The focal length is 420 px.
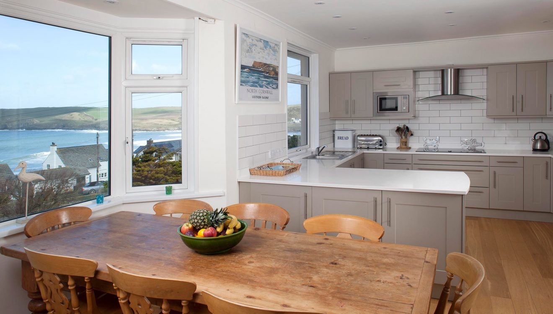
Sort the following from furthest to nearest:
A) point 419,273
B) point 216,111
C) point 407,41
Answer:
point 407,41 > point 216,111 > point 419,273

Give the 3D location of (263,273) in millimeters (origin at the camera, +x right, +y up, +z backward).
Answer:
(-59, -519, -1858)

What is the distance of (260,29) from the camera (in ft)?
13.9

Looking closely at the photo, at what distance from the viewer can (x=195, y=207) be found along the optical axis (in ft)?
9.91

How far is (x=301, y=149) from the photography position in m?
5.66

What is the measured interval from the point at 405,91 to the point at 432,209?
3.36 metres

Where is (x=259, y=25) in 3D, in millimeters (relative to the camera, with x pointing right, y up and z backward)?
(-171, 1328, -4195)

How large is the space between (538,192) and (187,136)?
176 inches

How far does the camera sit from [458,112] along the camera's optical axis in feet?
20.2

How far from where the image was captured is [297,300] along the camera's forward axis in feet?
5.22

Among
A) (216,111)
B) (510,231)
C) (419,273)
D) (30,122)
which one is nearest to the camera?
(419,273)

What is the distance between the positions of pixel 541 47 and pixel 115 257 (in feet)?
19.8

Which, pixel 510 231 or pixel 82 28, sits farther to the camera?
pixel 510 231

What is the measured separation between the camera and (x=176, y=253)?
2129mm

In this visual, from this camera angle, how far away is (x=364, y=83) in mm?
6340

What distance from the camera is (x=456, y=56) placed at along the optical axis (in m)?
6.06

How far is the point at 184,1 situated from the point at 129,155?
4.53 feet

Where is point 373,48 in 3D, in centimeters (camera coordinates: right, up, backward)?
(150, 169, -647)

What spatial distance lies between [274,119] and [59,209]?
7.92 ft

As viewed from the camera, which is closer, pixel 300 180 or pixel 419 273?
pixel 419 273

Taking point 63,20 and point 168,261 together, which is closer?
point 168,261

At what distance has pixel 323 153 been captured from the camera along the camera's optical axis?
5762 millimetres

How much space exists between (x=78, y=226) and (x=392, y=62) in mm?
5174
